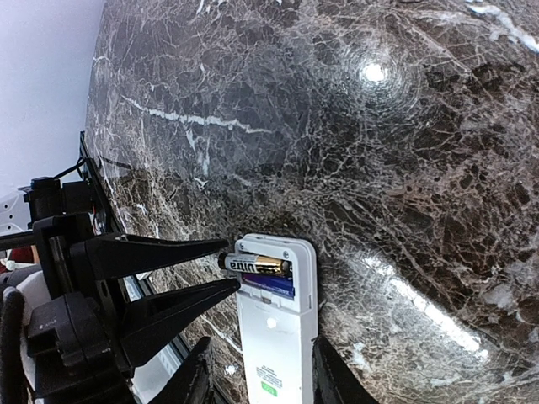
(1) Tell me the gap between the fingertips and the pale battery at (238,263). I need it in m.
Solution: 0.070 m
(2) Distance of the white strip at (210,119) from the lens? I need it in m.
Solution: 0.195 m
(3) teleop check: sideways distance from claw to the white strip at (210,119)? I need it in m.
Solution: 0.036 m to the left
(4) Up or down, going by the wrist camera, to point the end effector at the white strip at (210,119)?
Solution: up
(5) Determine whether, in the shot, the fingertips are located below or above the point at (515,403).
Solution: above
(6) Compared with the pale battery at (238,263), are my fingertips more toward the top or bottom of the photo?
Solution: bottom
